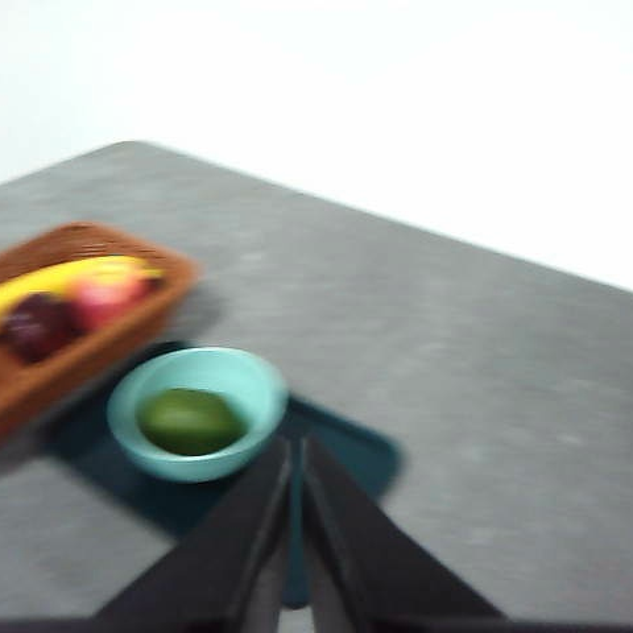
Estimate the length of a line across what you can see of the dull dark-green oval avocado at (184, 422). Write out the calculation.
Actual size ≈ 8.0 cm
Opposite edges: (137, 422), (244, 422)
Size in pixels = 244 − 137 = 107 px
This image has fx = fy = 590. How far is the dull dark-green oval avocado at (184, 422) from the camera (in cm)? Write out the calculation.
Depth = focal length × actual size ÷ size in pixels = 590 × 8.0 ÷ 107 = 44.1 cm
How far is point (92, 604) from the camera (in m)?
0.381
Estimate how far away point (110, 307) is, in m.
0.546
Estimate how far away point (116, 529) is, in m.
0.426
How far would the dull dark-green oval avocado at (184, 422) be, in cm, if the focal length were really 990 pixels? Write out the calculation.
Depth = focal length × actual size ÷ size in pixels = 990 × 8.0 ÷ 107 = 74.0 cm
